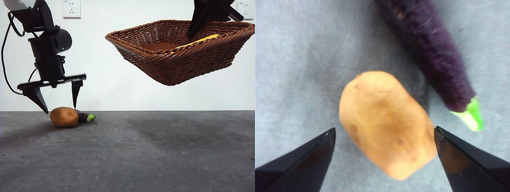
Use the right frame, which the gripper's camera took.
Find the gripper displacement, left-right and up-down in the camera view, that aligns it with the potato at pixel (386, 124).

1 millimetre right / 7 millimetres up.

